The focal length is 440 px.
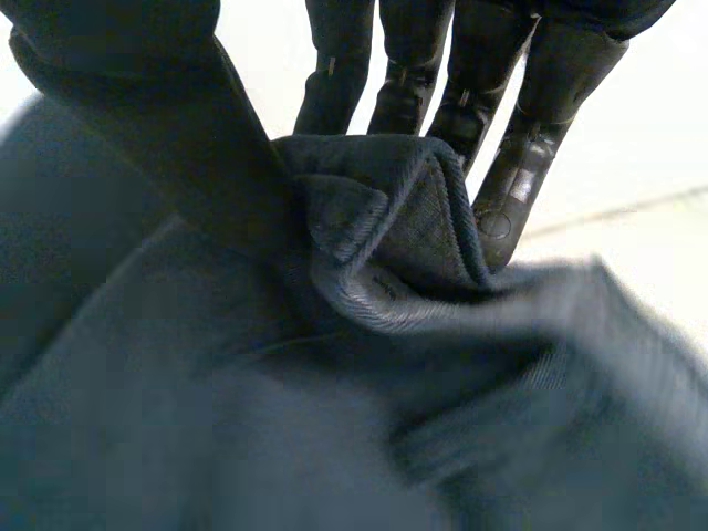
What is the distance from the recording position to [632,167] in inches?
30.36

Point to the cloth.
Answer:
(382, 249)

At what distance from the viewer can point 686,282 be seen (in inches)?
25.52
